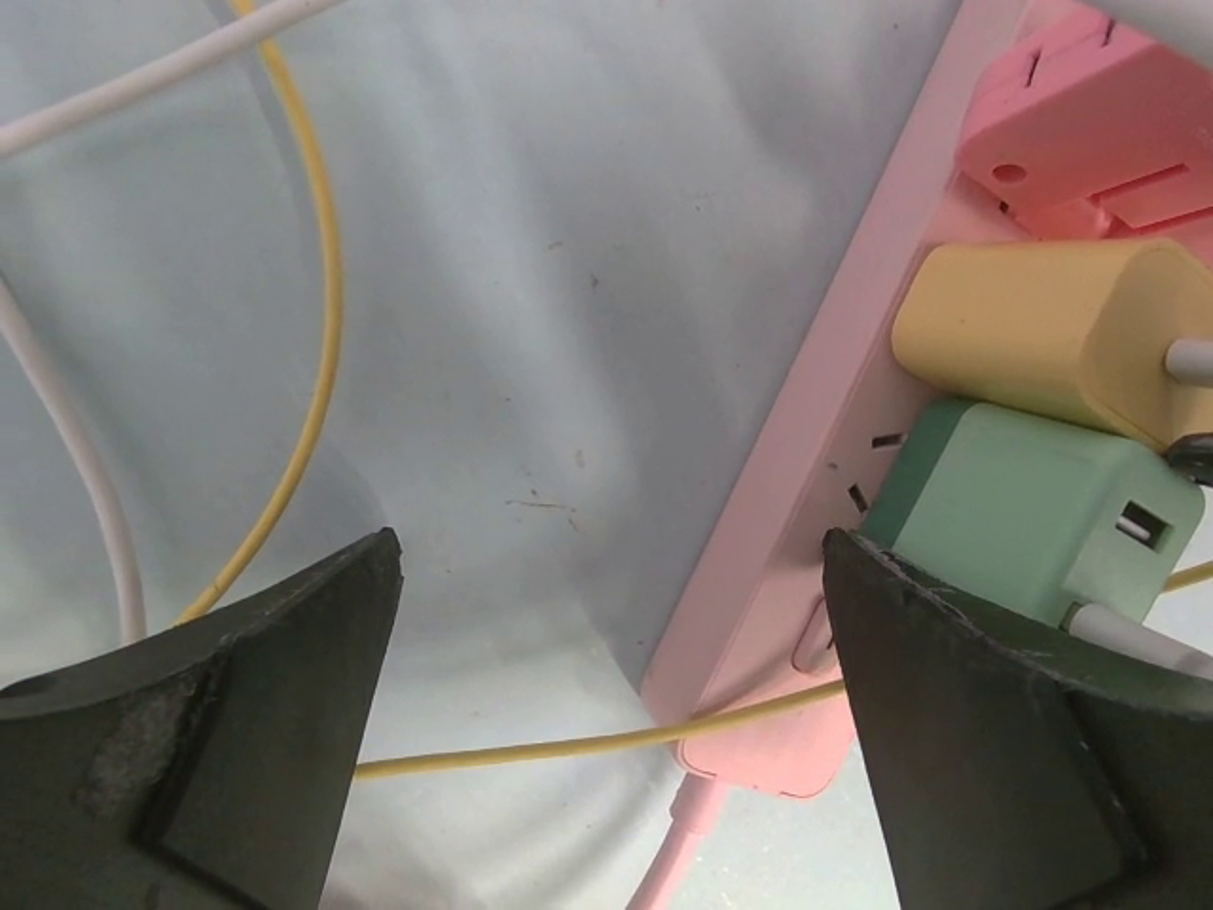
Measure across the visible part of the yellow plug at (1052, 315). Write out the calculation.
Actual span ≈ 2.9 cm
Edge pixels: (1052, 243), (1052, 418)
Apparent span = 418 - 243 = 175 px
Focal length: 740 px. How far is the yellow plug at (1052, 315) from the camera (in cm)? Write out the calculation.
Distance = focal length · actual span / apparent span = 740 · 2.9 / 175 = 12.3 cm
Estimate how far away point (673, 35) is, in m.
0.15
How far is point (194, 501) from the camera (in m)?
0.14
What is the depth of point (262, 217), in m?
0.14
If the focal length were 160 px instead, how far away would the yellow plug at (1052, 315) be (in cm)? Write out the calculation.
Distance = focal length · actual span / apparent span = 160 · 2.9 / 175 = 2.7 cm
